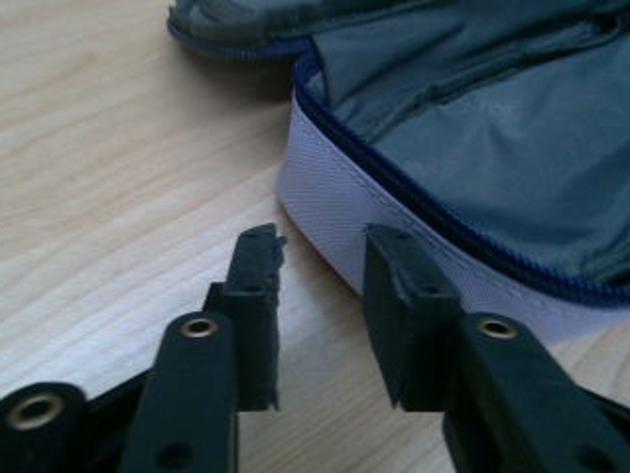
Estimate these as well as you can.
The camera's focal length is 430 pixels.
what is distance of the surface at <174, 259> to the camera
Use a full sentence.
The surface at <174, 259> appears at a camera distance of 13.4 cm.
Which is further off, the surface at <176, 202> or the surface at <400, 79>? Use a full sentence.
Of the surface at <176, 202> and the surface at <400, 79>, the one with the larger depth is the surface at <400, 79>.
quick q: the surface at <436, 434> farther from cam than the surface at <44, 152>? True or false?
false
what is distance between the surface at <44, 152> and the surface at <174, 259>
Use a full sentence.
The distance from the surface at <44, 152> to the surface at <174, 259> is 7.1 cm.
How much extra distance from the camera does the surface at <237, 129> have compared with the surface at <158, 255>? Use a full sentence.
The difference in camera distance, the surface at <237, 129> minus the surface at <158, 255>, is 3.4 cm.
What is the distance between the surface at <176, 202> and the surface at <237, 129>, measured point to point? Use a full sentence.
The surface at <176, 202> and the surface at <237, 129> sit about 4.2 cm from each other.
